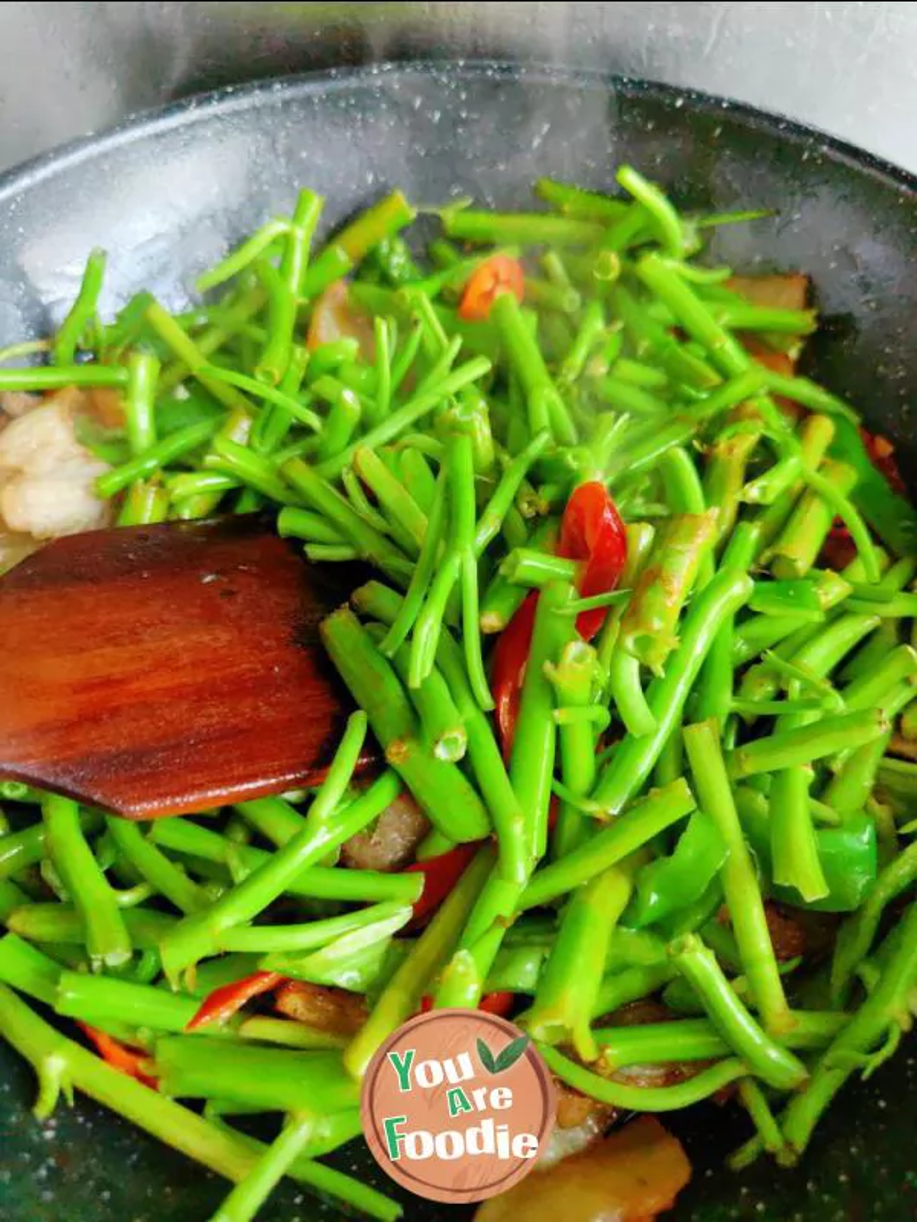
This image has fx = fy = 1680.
Prompt: i need the depth for the meat piece at (321, 1007)
Tell me briefly.
Response: Maybe 30.8 centimeters.

Prompt: Pick the nearer of the spot at pixel (482, 153) and the sliced red chili at (595, 578). Tell me briefly.
Response: Looks like the sliced red chili at (595, 578).

Prompt: Camera distance of the spot at pixel (751, 391)? Tell me briefly.
Response: 35.3 centimeters, roughly.

Prompt: How far is the spot at pixel (801, 637) from me, looking through this camera? Tell me briefly.
Response: 32.6 centimeters, roughly.

Prompt: How much distance separates the camera from the chopped green stem at (737, 877)? Tell me briefly.
Response: Estimated at 29.6 centimeters.

Prompt: Checking: how far is the spot at pixel (213, 654) from my camera right now? Tell me briefly.
Response: It's about 31.7 centimeters away.

